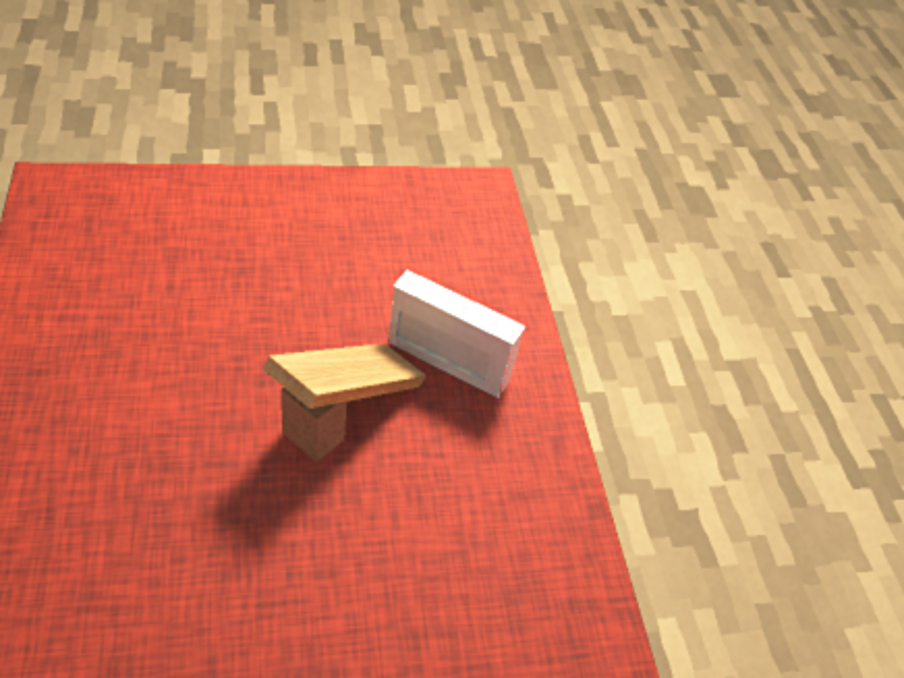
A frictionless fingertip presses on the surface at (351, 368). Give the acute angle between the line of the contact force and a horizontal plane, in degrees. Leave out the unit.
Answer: 56
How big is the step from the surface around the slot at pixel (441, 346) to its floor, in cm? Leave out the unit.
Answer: 0.6
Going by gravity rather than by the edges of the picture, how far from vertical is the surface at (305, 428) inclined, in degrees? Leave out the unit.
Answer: 0
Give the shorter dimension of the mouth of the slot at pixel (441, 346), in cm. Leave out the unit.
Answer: 4.1
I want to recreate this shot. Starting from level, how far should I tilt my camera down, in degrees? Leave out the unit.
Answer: 48
